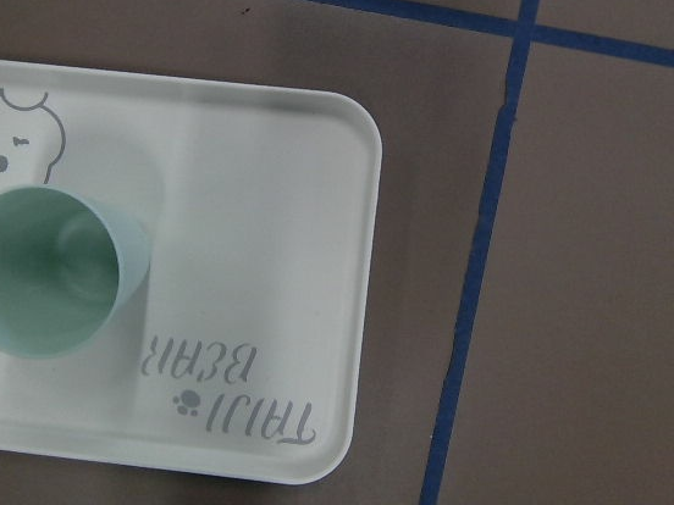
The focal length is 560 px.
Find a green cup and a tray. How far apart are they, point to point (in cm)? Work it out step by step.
Green cup: at (51, 260), depth ≈ 32.0 cm
Tray: at (225, 371), depth ≈ 32.5 cm
Offset across the image ≈ 11.7 cm
Depth offset = 32.5 - 32.0 = 0.5 cm
Total distance = sqrt(offset across the image^2 + depth offset^2) = sqrt(11.7^2 + 0.5^2) = 11.7 cm
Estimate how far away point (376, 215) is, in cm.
32.3
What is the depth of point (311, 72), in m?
0.324
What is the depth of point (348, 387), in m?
0.318
